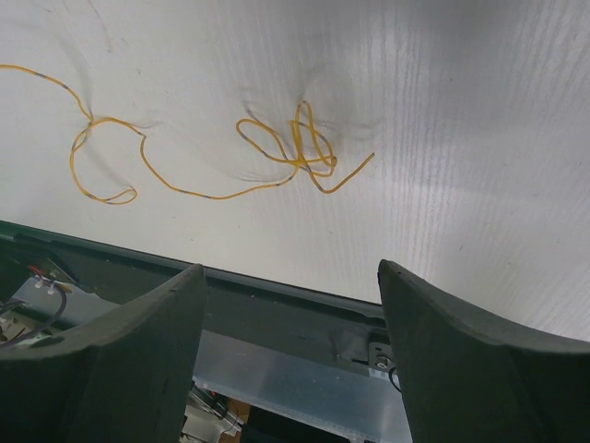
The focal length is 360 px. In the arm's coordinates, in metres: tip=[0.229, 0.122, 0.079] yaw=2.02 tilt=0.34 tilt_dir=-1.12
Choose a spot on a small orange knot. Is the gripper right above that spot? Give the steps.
Small orange knot: pixel (300, 152)
Where the gripper would land: (337, 164)
Gap right in the picture ≈ -0.021 m
Gap up in the picture ≈ 0.002 m
Picture right, in the arm's axes = (cos(yaw), sin(yaw)) = (cos(2.02), sin(2.02)) = (-0.434, 0.901)
Picture up, in the arm's axes = (-sin(yaw), cos(yaw)) = (-0.901, -0.434)
Move = gap right · picture right + gap up · picture up = -0.021 · (-0.434, 0.901) + 0.002 · (-0.901, -0.434) = (0.007, -0.020) m
New position = tip + move = (0.229, 0.122) + (0.007, -0.020) = (0.236, 0.102) m
Distance to move = √(0.007² + (-0.020)²) = 0.021 m
Lined up (within 0.02 m)? 0.021 ≥ 0.02, so no
